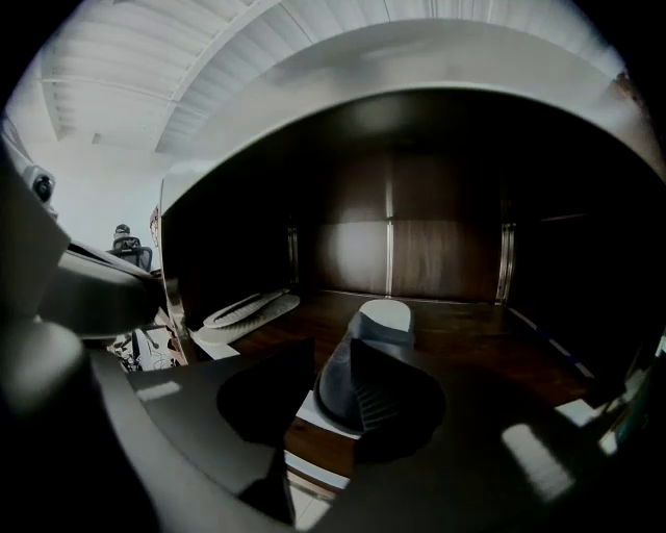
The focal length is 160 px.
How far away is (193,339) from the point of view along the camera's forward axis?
26.0 cm

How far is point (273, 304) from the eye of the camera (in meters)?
0.367

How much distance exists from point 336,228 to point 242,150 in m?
0.441

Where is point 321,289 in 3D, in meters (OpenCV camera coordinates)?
(-0.031, 0.092, 0.544)

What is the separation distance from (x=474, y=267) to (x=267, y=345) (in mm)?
547

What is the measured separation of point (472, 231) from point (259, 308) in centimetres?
59.6

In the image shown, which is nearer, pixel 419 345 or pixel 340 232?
pixel 419 345

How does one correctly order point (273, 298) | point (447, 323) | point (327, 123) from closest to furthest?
point (327, 123) → point (447, 323) → point (273, 298)

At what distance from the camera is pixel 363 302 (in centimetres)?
42.2

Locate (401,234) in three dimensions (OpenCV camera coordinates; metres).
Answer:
(0.210, -0.085, 0.437)

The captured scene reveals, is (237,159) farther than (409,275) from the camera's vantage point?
No

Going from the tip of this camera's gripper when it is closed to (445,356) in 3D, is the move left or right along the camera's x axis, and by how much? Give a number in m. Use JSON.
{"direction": "right", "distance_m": 0.180}

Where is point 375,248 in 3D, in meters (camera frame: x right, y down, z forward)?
(0.140, -0.048, 0.474)

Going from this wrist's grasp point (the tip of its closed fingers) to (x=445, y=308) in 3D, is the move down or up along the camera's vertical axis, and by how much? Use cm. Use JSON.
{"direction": "down", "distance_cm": 6.3}

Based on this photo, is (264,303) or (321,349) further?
(264,303)

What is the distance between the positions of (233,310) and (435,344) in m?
0.386

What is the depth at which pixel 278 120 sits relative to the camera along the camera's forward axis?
69 mm

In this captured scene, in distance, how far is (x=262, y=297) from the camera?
36.8cm

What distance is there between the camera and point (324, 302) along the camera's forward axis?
0.424 meters

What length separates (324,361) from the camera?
0.653 ft

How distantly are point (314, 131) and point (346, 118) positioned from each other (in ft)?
0.072

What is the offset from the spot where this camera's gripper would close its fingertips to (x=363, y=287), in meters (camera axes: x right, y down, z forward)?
(0.118, 0.026, 0.398)

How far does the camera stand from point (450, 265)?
390mm

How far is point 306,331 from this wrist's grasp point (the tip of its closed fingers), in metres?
0.189

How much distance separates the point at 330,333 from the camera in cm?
27.2

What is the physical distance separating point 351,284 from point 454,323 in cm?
32.0

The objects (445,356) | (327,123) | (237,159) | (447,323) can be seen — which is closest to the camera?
(327,123)
